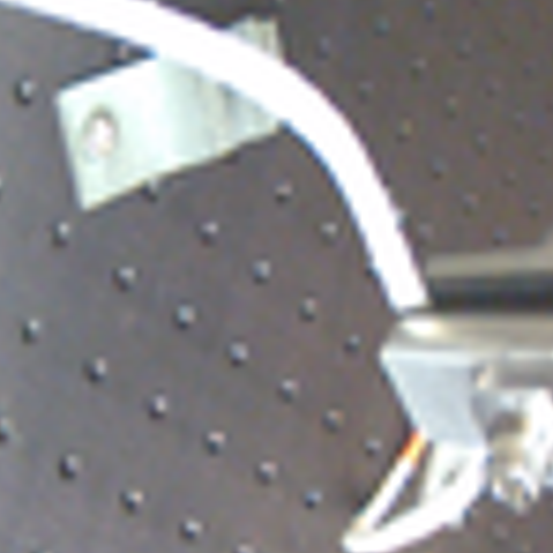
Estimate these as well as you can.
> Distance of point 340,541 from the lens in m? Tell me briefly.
I'd say 0.308 m.
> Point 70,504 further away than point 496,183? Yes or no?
No.
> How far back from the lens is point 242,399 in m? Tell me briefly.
0.280 m or so.
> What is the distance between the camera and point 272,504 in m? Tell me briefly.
About 0.288 m.
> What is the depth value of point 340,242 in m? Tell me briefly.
Roughly 0.310 m.
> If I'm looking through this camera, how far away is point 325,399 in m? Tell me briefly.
About 0.305 m from the camera.
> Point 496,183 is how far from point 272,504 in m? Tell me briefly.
I get 0.172 m.
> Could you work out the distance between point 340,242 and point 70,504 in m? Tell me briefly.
They're about 0.132 m apart.
